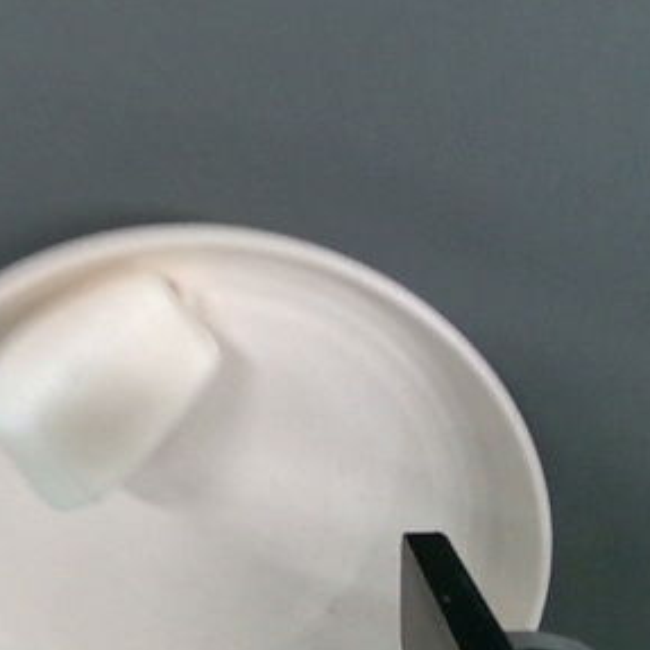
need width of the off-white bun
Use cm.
About 6.4 cm.
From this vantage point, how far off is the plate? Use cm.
About 27.0 cm.
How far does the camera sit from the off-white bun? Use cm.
About 24.8 cm.
